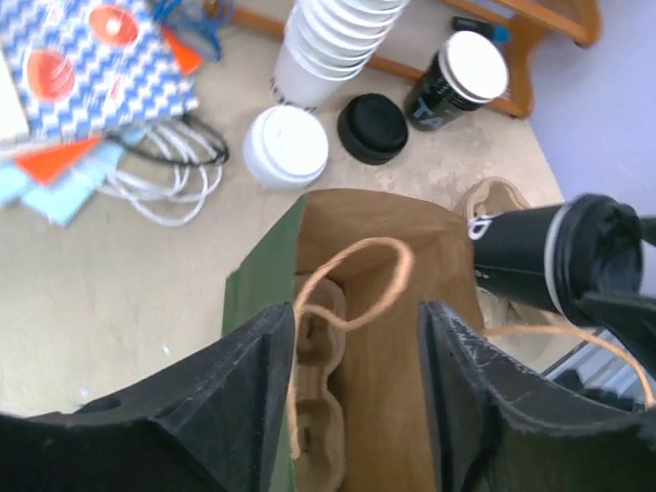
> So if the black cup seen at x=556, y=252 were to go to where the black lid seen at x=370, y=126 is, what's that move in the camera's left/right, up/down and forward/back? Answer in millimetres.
Left: 122mm / up: 140mm / forward: 288mm.
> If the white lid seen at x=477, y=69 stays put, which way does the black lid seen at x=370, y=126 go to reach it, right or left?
Right.
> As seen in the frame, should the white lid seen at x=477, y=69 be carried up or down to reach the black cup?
Down.
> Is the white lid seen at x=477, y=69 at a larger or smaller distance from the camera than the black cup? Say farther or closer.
Farther.
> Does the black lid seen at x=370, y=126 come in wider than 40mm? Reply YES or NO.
YES.
